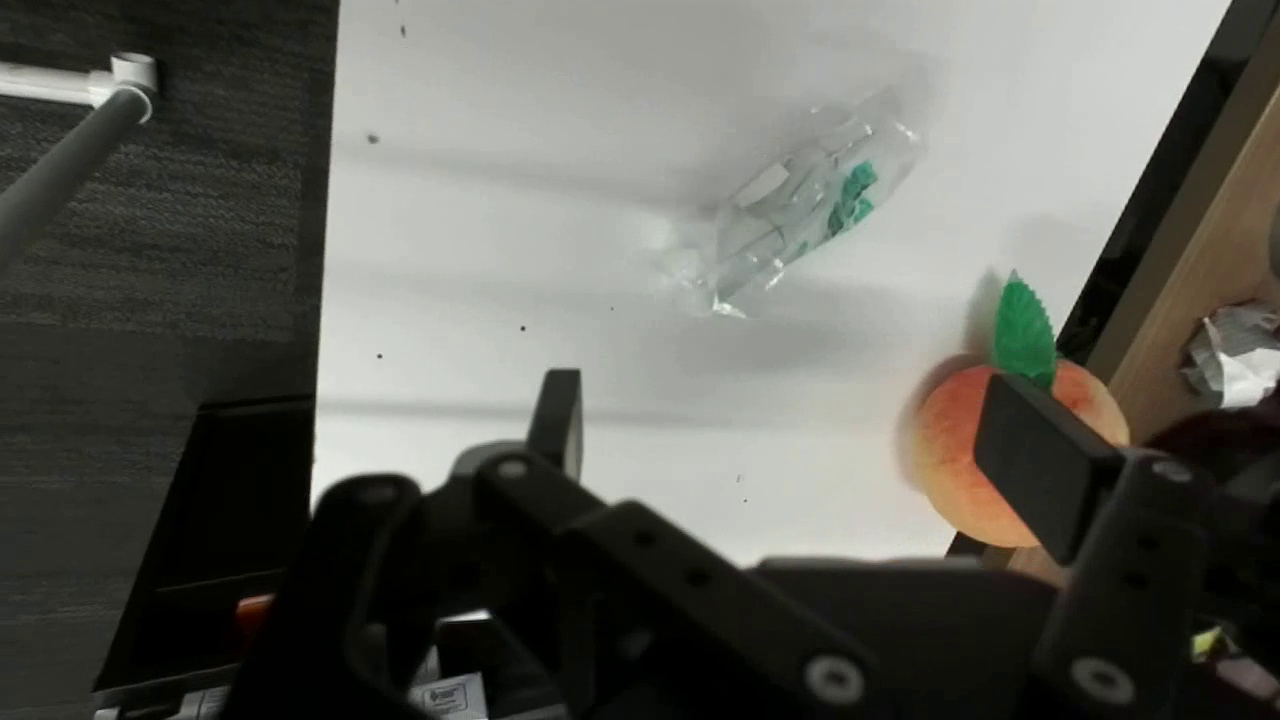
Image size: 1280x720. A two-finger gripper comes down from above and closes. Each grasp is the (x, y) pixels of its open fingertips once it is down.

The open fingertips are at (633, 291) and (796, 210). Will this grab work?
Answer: No

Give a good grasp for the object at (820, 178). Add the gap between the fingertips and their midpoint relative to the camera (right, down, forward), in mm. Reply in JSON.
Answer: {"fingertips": [[791, 132], [816, 256]], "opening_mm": 45, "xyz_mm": [52, -53, 237]}

